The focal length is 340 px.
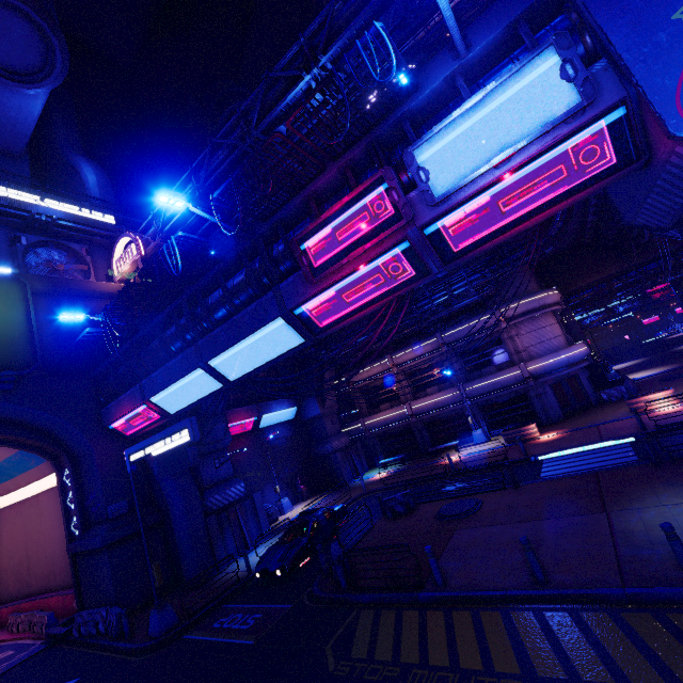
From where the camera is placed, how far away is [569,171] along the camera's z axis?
25.4ft

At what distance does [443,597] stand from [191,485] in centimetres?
1492

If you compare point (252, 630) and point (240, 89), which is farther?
point (240, 89)

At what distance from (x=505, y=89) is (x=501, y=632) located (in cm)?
1200

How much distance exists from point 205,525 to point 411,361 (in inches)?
780

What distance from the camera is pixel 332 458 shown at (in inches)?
1174

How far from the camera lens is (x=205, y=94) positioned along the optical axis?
45.4 metres

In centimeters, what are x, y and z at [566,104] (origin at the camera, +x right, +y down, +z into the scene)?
(459, -485, 698)

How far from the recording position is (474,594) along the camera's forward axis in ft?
29.3

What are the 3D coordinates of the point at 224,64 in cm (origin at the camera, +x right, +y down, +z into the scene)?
(-1715, -4065, 5012)

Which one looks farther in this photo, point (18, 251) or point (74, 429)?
point (18, 251)

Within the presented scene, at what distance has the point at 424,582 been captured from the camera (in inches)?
407

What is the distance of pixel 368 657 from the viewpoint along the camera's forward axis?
8.31 meters

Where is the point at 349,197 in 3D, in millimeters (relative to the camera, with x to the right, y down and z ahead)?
(223, -4000, 9516)

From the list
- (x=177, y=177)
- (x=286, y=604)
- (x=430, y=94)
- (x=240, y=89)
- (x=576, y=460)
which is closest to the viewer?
(x=430, y=94)

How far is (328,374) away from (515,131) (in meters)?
26.3

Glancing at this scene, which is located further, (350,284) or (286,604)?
(286,604)

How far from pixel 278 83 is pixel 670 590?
23.8 meters

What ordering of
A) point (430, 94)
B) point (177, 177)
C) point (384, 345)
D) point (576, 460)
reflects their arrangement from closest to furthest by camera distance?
point (430, 94)
point (384, 345)
point (576, 460)
point (177, 177)

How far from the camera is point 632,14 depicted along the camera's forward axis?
21.0ft

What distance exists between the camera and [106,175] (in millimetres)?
31250

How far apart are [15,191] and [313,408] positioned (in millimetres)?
25672

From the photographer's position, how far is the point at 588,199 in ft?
67.8
